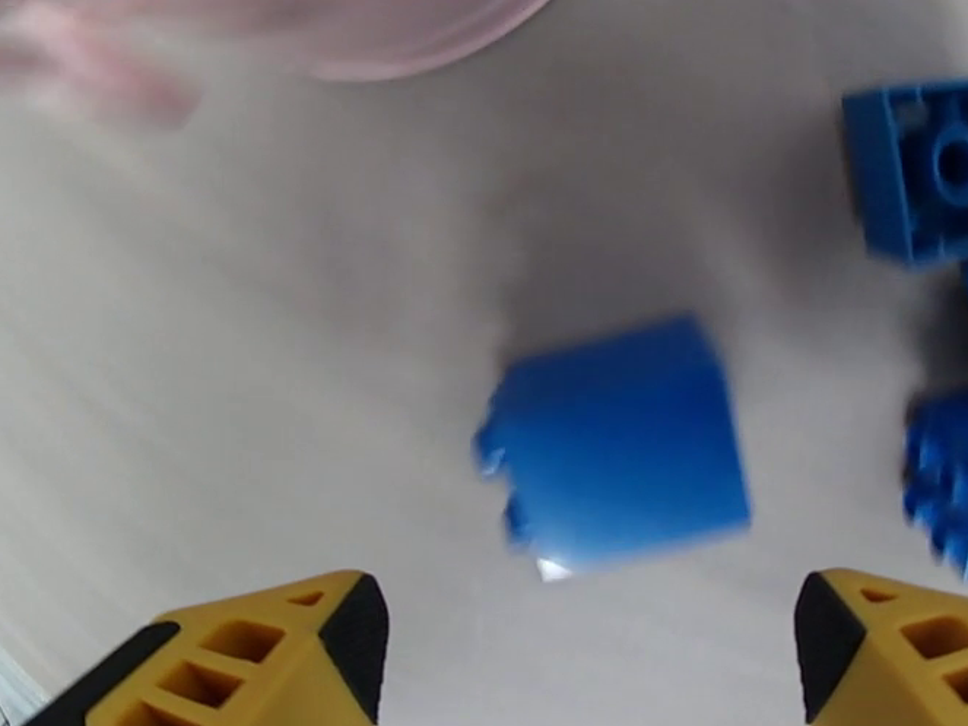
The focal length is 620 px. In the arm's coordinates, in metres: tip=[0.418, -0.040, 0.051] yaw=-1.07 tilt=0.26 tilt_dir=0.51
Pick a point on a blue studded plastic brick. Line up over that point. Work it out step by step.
Blue studded plastic brick: at (935, 149)
Where the gripper would land: (583, 587)
Gap right in the picture ≈ 0.060 m
Gap up in the picture ≈ 0.077 m
Picture right, in the arm's axes = (cos(yaw), sin(yaw)) = (cos(-1.07), sin(-1.07)) = (0.480, -0.877)
Picture up, in the arm's axes = (-sin(yaw), cos(yaw)) = (0.877, 0.480)
Move = gap right × picture right + gap up × picture up = 0.060 × (0.480, -0.877) + 0.077 × (0.877, 0.480) = (0.096, -0.016) m
New position = tip + move = (0.418, -0.040) + (0.096, -0.016) = (0.514, -0.056) m
Distance to move = √(0.096² + (-0.016)²) = 0.097 m
Lined up before the move (within 0.02 m)? 0.097 ≥ 0.02, so no
